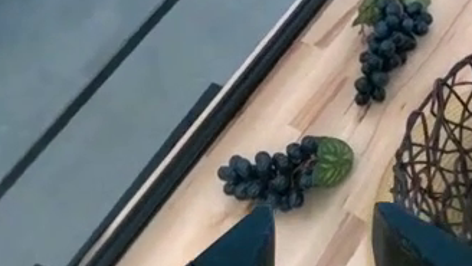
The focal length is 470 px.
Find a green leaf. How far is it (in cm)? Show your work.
Location: (334, 153)
Edge pixels: (333, 138), (333, 186)
Span in pixels = 186 - 138 = 48 px
True span ~ 5.0 cm
Distance from the camera = focal length * true span / span in pixels = 470 * 5.0 / 48 = 49.0 cm
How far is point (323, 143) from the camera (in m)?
0.482
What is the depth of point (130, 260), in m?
0.536
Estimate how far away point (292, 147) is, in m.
0.490
